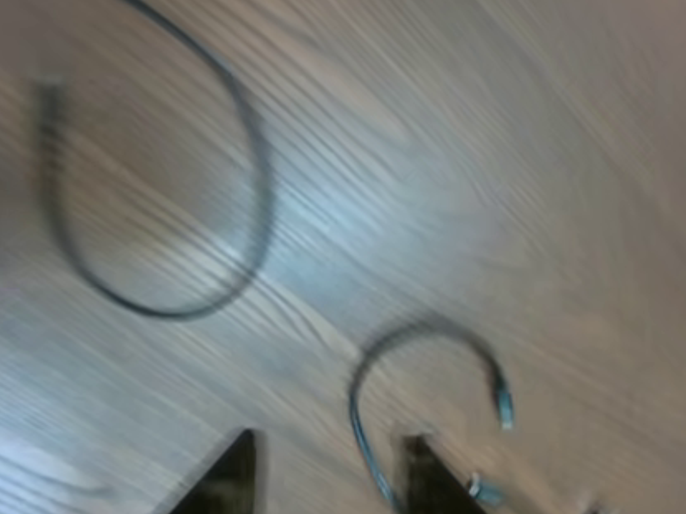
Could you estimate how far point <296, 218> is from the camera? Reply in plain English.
From the lens, point <296, 218> is about 12.8 in away.
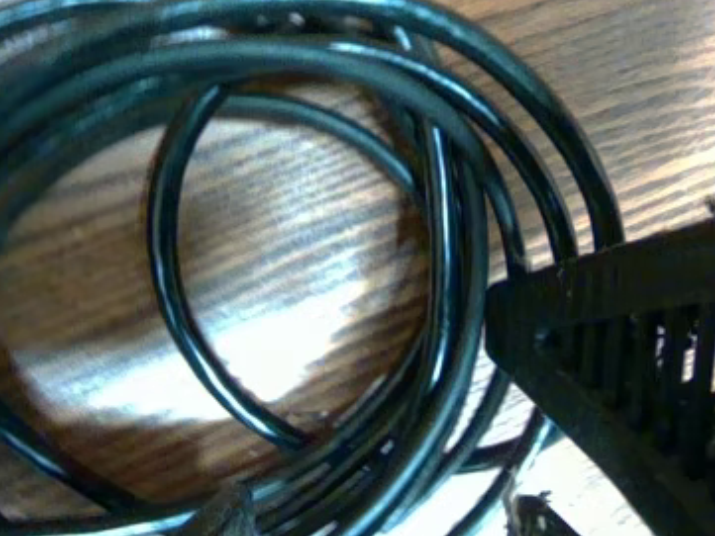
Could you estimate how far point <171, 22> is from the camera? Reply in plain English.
From the lens, point <171, 22> is about 3.8 in away.
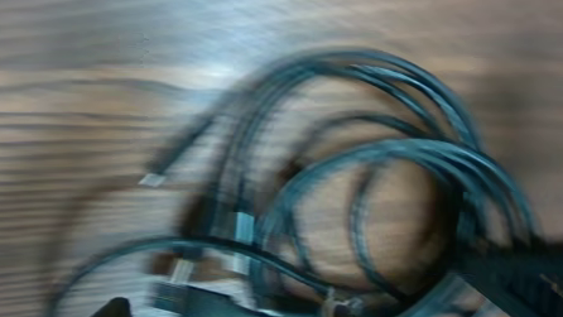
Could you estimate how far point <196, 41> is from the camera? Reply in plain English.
From the lens, point <196, 41> is about 6.9 in away.
